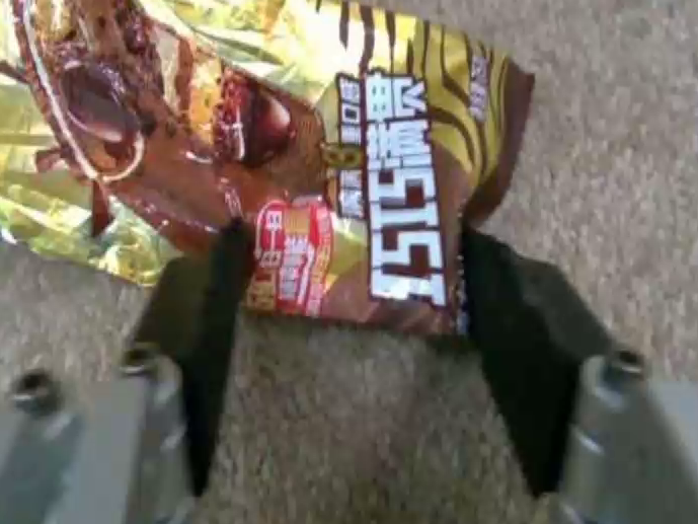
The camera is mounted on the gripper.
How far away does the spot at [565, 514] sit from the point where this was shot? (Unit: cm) 9.0 centimetres.
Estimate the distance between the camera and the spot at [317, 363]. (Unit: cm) 11.8 centimetres.
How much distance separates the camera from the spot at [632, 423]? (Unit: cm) 7.5 centimetres.
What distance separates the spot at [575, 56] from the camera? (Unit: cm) 16.1 centimetres.
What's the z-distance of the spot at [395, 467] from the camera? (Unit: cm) 11.1 centimetres.
